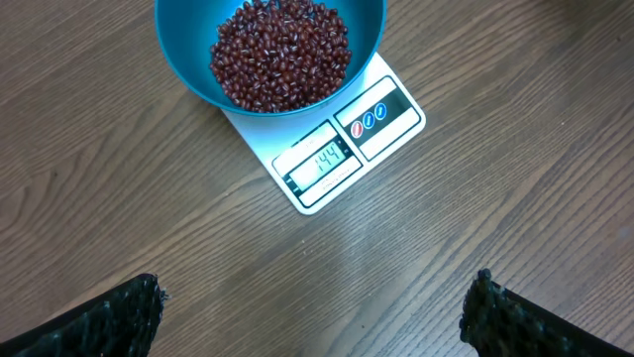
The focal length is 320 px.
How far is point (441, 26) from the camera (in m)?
0.34
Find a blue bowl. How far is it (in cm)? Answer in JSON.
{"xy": [190, 19], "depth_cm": 26.4}
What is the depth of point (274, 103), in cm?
26.7
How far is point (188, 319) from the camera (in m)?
0.30
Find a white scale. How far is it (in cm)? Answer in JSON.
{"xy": [318, 148], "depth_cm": 30.1}
